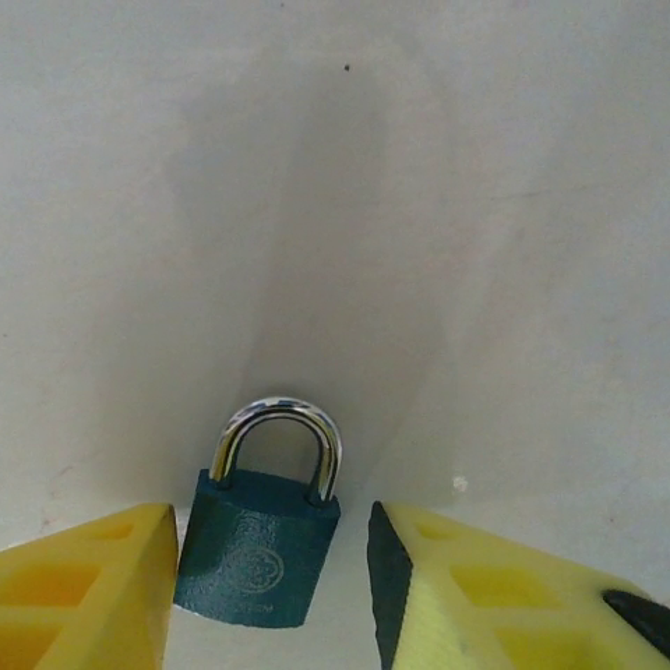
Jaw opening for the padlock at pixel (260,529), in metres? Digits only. 0.023
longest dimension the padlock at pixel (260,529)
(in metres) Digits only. 0.039
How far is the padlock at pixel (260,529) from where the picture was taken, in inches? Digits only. 3.4
